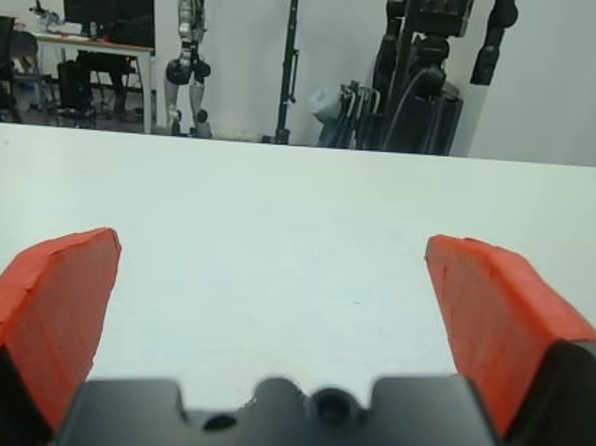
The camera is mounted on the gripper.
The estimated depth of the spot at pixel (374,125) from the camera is 261 centimeters.
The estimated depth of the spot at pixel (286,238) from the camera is 33 centimeters.
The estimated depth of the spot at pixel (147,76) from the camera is 328 centimeters.
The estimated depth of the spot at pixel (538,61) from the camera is 242 centimeters.
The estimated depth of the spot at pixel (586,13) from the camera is 233 centimeters.
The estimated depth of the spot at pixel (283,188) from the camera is 43 centimeters.
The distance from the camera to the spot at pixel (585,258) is 37 centimeters.
